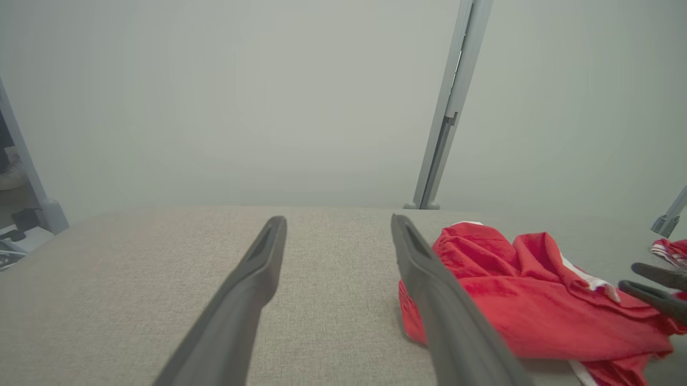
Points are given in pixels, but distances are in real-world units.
The straight-line distance between pixel (x=326, y=91) and pixel (x=498, y=314) is 550 mm.
Pixel (x=499, y=305) is at a depth of 207 mm.
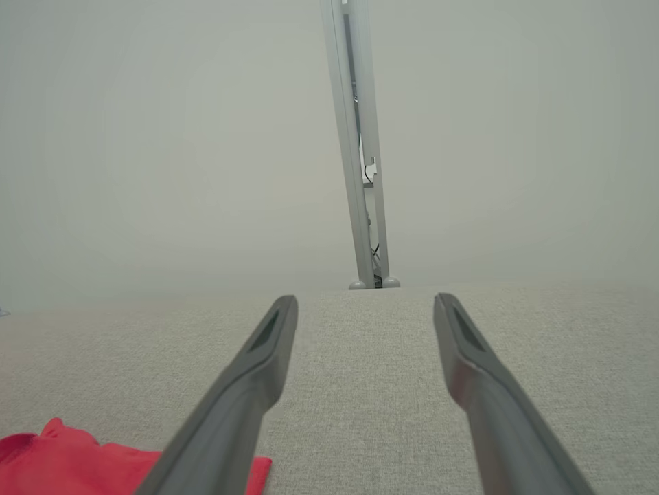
The straight-line distance between pixel (x=404, y=62) and pixel (x=81, y=304) is 942 mm.
Pixel (x=71, y=192) is at a depth of 779 mm.
